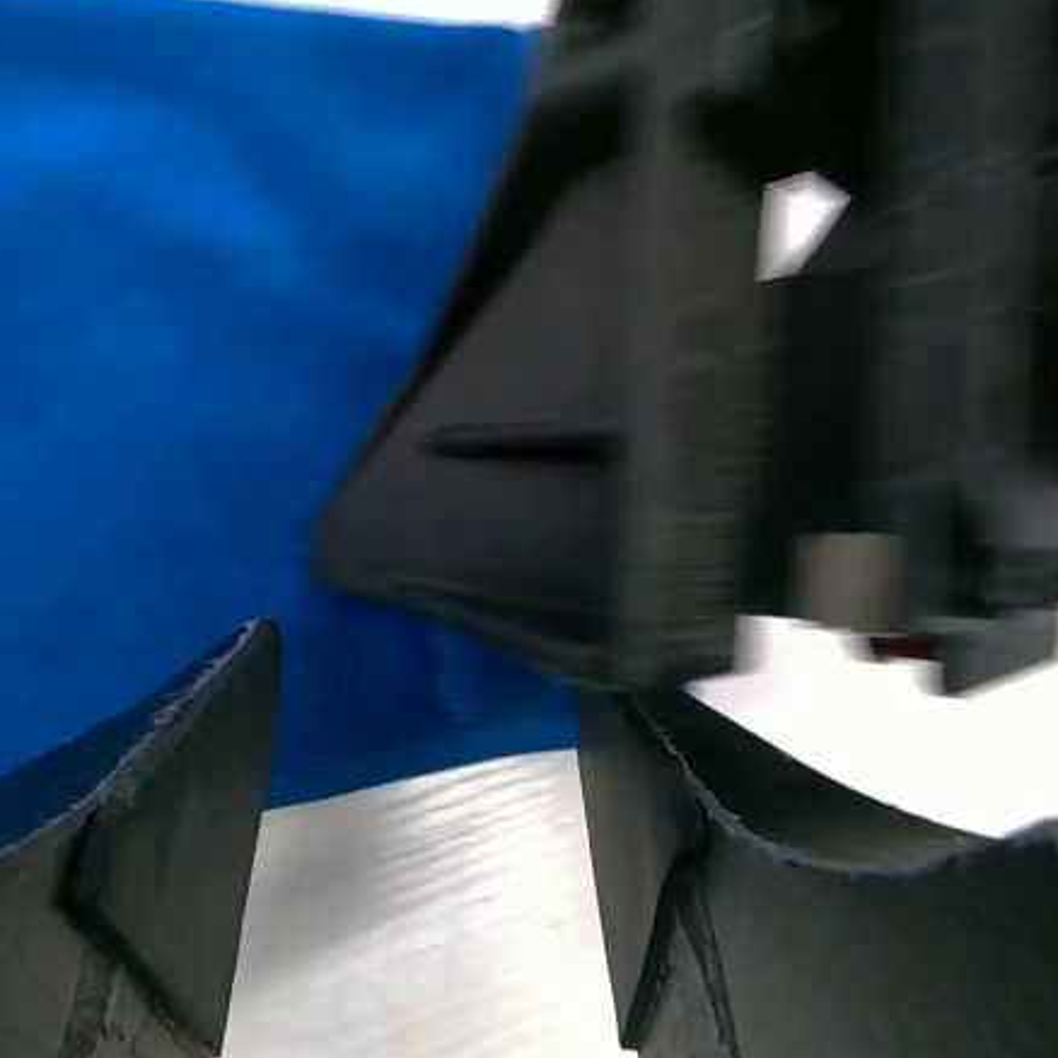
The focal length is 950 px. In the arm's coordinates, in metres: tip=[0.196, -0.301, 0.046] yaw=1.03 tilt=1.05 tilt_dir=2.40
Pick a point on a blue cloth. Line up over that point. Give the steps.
Blue cloth: pixel (68, 274)
Going straight down, the gripper lands at: (427, 643)
Offset right in the image ≈ -0.059 m
Offset up in the image ≈ 0.061 m
Image right, in the arm's axes = (cos(yaw), sin(yaw)) = (cos(1.03), sin(1.03)) = (0.515, 0.857)
Image up, in the arm's axes = (-sin(yaw), cos(yaw)) = (-0.857, 0.515)
Move = offset right × image right + offset up × image up = -0.059 × (0.515, 0.857) + 0.061 × (-0.857, 0.515) = (-0.083, -0.019) m
New position = tip + move = (0.196, -0.301) + (-0.083, -0.019) = (0.113, -0.320) m
Distance to move = √((-0.083)² + (-0.019)²) = 0.085 m
Lined up before the move (within 0.02 m)? 0.085 ≥ 0.02, so no
